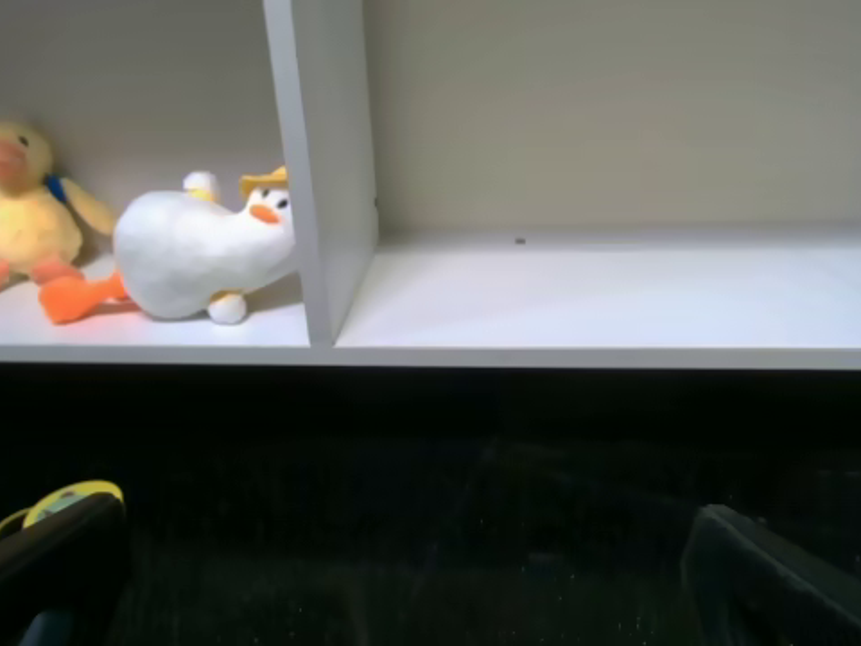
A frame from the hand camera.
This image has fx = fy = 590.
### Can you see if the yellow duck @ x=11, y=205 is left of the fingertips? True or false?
True.

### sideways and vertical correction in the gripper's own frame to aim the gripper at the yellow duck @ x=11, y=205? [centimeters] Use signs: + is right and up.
[-28.4, -4.4]

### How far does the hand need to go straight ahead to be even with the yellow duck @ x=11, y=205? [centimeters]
32.2

